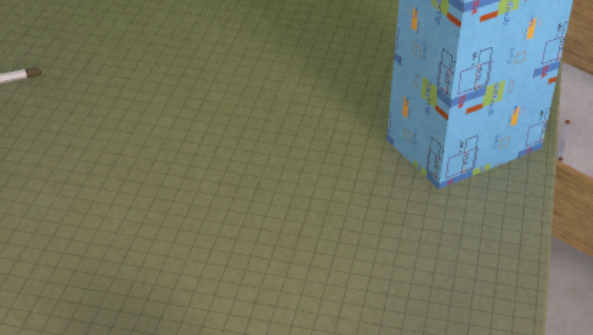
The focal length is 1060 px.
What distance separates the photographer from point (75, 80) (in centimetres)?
83.5

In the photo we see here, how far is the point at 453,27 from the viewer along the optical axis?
663 mm

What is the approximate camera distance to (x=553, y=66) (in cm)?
72.9

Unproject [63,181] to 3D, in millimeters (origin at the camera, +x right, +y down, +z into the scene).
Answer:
(-162, 10, 742)

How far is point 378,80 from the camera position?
2.765ft

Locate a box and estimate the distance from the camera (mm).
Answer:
[480,37], 672 mm

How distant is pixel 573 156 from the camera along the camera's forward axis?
5.941 feet

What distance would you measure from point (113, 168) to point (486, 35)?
0.276 meters

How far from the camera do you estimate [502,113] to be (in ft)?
2.391

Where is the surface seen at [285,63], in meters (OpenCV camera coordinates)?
(-0.009, -0.084, 0.859)

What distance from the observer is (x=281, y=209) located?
72.2 cm

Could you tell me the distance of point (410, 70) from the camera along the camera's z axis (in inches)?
28.49
